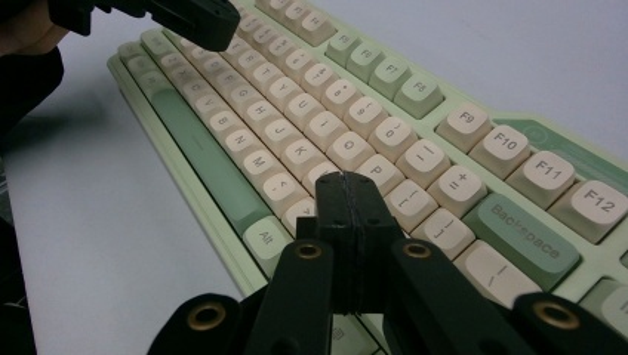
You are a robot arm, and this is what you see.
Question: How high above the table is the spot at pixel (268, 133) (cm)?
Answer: 3.0 cm

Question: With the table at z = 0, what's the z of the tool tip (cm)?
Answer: 5.4 cm

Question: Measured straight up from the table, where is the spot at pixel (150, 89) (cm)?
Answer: 2.7 cm

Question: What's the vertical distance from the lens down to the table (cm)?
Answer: 15.3 cm

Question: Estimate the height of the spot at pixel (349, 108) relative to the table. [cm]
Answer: 3.4 cm

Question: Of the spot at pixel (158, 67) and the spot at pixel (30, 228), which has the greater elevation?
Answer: the spot at pixel (158, 67)

